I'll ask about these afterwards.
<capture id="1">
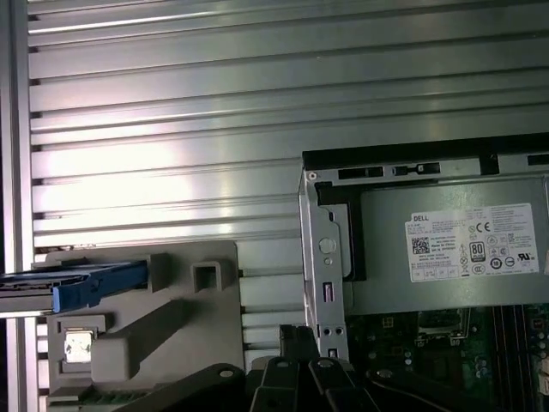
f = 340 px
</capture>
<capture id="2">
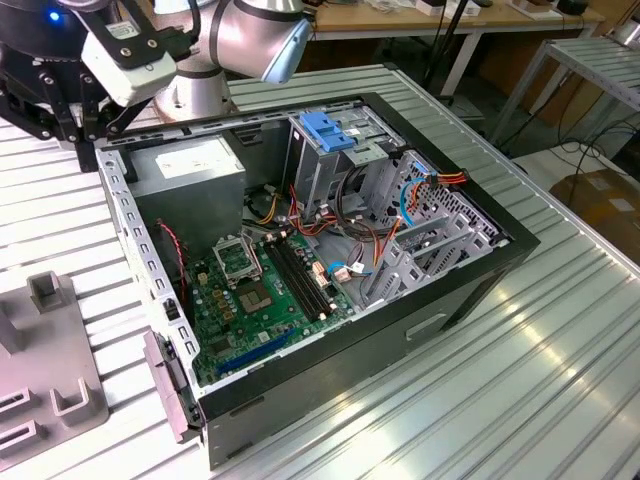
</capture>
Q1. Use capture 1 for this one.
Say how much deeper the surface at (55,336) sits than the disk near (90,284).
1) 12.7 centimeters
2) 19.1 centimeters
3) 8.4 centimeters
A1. 1

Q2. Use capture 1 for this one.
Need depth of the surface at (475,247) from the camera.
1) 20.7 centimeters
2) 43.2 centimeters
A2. 1

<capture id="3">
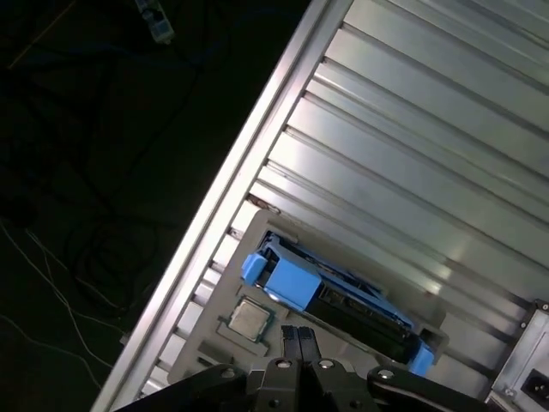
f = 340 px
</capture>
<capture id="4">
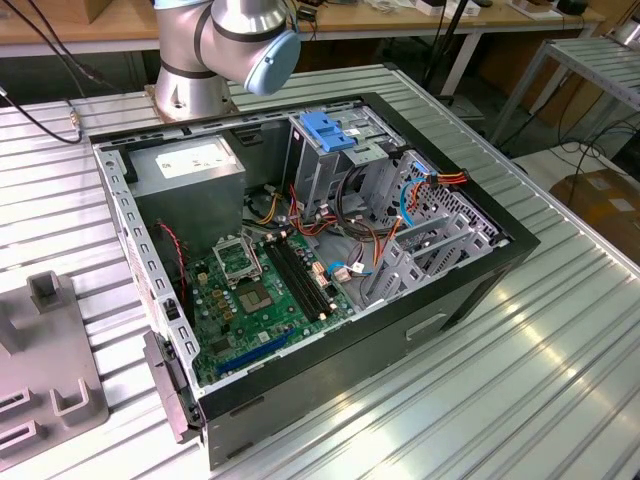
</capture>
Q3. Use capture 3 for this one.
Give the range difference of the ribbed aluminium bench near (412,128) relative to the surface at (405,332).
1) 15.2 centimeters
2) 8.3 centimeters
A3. 1

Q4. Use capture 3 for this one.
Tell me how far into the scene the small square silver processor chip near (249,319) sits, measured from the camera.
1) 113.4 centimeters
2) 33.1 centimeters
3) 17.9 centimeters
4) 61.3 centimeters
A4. 2

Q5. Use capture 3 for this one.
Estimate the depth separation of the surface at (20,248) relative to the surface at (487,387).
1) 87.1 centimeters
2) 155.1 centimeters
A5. 1

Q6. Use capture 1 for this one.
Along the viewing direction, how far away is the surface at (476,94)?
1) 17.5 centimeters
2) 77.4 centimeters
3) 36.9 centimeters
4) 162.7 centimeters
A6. 3

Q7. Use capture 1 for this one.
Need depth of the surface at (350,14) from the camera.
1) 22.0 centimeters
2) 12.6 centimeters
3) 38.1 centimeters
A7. 3

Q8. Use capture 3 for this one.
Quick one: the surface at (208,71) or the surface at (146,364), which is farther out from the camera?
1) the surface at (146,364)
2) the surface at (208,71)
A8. 2

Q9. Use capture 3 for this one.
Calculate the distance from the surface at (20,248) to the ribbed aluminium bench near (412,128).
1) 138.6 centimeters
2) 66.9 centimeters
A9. 1

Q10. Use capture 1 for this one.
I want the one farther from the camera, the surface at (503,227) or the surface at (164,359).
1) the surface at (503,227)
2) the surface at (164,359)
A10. 2

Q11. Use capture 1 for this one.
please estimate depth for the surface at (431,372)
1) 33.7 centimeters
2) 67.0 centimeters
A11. 1

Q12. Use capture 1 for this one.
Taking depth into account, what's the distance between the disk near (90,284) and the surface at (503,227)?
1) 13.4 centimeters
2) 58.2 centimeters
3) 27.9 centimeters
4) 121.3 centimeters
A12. 3

